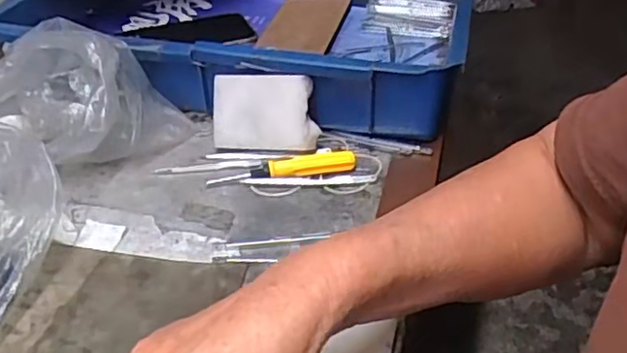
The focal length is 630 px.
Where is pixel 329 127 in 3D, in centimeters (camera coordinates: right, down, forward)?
(1.4, -4.3, 54.3)

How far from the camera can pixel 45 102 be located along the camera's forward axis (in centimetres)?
48.5

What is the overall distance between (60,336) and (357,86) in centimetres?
27.0

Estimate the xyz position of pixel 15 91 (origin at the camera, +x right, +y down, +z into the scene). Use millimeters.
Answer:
(-235, -67, 503)

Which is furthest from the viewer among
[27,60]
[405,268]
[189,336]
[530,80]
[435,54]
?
[530,80]

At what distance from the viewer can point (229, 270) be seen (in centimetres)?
42.5

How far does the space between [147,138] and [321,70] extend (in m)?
0.16

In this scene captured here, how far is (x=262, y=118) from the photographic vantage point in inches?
20.04

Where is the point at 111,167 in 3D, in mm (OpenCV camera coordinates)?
(-163, -8, 516)

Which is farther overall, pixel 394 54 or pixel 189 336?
pixel 394 54

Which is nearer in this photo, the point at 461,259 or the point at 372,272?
the point at 372,272

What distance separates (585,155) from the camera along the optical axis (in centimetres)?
31.3

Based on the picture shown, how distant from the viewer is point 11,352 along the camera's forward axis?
0.38 m

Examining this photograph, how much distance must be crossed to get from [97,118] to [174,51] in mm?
87

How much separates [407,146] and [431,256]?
0.23 m

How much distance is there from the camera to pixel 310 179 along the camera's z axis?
0.49 meters

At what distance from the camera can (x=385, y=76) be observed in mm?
483

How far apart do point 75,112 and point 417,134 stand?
0.27 metres

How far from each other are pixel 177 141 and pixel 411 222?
0.29 meters

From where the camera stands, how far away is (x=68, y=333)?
0.39 metres

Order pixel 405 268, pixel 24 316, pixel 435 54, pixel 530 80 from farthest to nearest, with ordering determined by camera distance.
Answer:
pixel 530 80, pixel 435 54, pixel 24 316, pixel 405 268

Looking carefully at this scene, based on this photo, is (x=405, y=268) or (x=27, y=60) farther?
(x=27, y=60)

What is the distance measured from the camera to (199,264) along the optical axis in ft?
1.42
